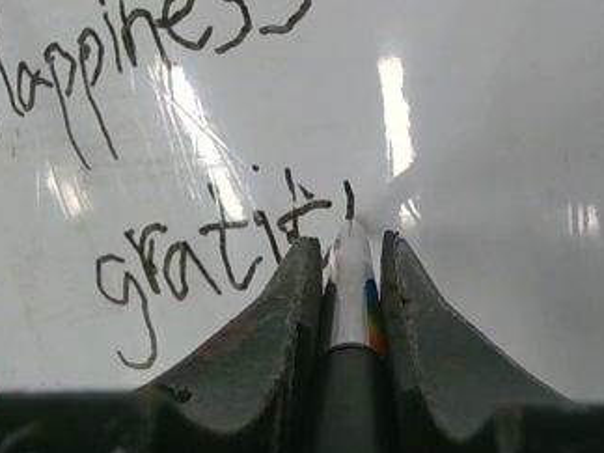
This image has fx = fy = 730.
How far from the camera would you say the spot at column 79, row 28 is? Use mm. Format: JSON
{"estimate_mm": 246}
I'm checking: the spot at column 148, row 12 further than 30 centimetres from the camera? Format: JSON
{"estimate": false}
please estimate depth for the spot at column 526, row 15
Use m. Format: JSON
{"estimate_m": 0.182}
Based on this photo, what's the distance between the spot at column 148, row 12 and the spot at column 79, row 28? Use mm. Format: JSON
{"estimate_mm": 29}
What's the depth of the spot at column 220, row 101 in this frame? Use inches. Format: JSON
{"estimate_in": 9.1}
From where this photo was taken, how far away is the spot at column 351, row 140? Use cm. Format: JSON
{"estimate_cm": 21.6}
